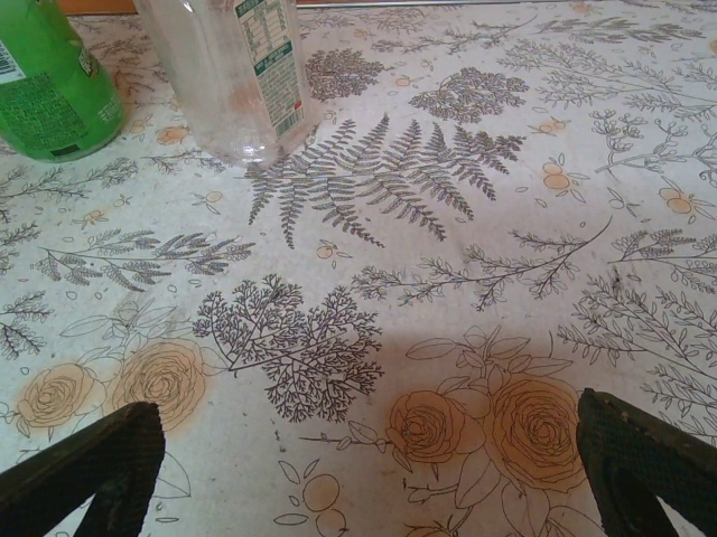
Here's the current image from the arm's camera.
How should I move — left/right, up/down — so the gripper aims at the green bottle?

left 6.4 inches and up 1.9 inches

How far should the end effector advance along its axis to be level with the green bottle?

6.9 inches

